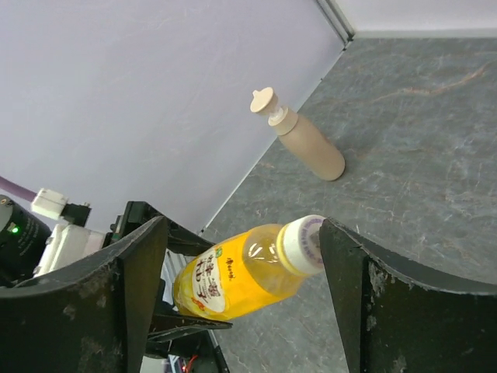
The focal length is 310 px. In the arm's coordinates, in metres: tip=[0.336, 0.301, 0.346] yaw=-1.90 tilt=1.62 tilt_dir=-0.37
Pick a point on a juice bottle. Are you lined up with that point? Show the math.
Juice bottle: at (259, 267)
Where the gripper would land if lowered straight down: (275, 244)
Gap right in the picture ≈ -0.025 m
Gap up in the picture ≈ 0.002 m
Picture right, in the arm's axes = (cos(yaw), sin(yaw)) = (cos(-1.90), sin(-1.90)) = (-0.323, -0.946)
Picture up, in the arm's axes = (-sin(yaw), cos(yaw)) = (0.946, -0.323)
Move = gap right × picture right + gap up × picture up = -0.025 × (-0.323, -0.946) + 0.002 × (0.946, -0.323) = (0.010, 0.023) m
Goal = tip + move = (0.336, 0.301) + (0.010, 0.023) = (0.346, 0.324) m
Distance to move = √(0.010² + 0.023²) = 0.025 m
Lined up (within 0.02 m)? 0.025 ≥ 0.02, so no
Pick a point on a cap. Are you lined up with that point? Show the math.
Cap: at (300, 236)
Where the gripper would land if lowered straight down: (275, 244)
Gap right in the picture ≈ 0.018 m
Gap up in the picture ≈ -0.004 m
Picture right, in the arm's axes = (cos(yaw), sin(yaw)) = (cos(-1.90), sin(-1.90)) = (-0.323, -0.946)
Picture up, in the arm's axes = (-sin(yaw), cos(yaw)) = (0.946, -0.323)
Move = gap right × picture right + gap up × picture up = 0.018 × (-0.323, -0.946) + (-0.004) × (0.946, -0.323) = (-0.010, -0.016) m
Goal = tip + move = (0.336, 0.301) + (-0.010, -0.016) = (0.326, 0.285) m
Distance to move = √((-0.010)² + (-0.016)²) = 0.019 m
Lined up (within 0.02 m)? 0.019 < 0.02, so yes
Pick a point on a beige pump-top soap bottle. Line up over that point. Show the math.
Beige pump-top soap bottle: at (299, 135)
Where the gripper would land if lowered straight down: (275, 244)
Gap right in the picture ≈ -0.055 m (as if seen from straight overhead; perspective puts the point's pixel right of the landing spot)
Gap up in the picture ≈ 0.313 m
Picture right, in the arm's axes = (cos(yaw), sin(yaw)) = (cos(-1.90), sin(-1.90)) = (-0.323, -0.946)
Picture up, in the arm's axes = (-sin(yaw), cos(yaw)) = (0.946, -0.323)
Move = gap right × picture right + gap up × picture up = -0.055 × (-0.323, -0.946) + 0.313 × (0.946, -0.323) = (0.314, -0.049) m
Goal = tip + move = (0.336, 0.301) + (0.314, -0.049) = (0.650, 0.252) m
Distance to move = √(0.314² + (-0.049)²) = 0.318 m
Lined up before the move (within 0.02 m)? 0.318 ≥ 0.02, so no
